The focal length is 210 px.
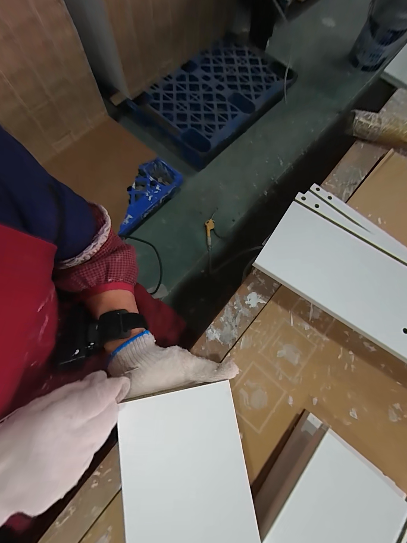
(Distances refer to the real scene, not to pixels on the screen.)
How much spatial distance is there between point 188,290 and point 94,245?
2.826ft

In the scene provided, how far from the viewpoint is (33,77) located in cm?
83.2

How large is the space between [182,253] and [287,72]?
3.837 feet

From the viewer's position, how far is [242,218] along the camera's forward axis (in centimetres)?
122.8

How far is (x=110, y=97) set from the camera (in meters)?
1.19

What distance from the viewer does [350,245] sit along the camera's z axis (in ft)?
0.87

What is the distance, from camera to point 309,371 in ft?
0.94

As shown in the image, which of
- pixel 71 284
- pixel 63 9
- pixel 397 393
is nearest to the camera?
pixel 71 284

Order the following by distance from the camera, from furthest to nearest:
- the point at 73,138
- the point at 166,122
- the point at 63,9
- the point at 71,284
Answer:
1. the point at 166,122
2. the point at 73,138
3. the point at 63,9
4. the point at 71,284

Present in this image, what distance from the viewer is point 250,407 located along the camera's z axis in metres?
0.27

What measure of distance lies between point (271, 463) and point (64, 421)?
0.793 feet

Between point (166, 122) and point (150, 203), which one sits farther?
point (166, 122)

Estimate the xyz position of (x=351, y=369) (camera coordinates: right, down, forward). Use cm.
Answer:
(20.6, 13.7, 28.8)

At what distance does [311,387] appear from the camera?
281 millimetres

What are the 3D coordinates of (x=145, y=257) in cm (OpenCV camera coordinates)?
(-31.6, -7.5, 112.4)

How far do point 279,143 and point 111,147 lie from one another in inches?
40.57

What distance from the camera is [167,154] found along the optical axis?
4.448ft

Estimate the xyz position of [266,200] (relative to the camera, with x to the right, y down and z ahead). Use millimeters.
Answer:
(386, -435, 1267)

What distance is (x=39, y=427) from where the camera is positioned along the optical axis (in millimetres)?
154

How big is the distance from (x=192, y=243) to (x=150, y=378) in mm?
989

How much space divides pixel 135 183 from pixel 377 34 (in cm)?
204.5

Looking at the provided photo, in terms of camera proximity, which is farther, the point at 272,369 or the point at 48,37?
the point at 48,37

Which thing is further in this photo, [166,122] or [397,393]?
[166,122]
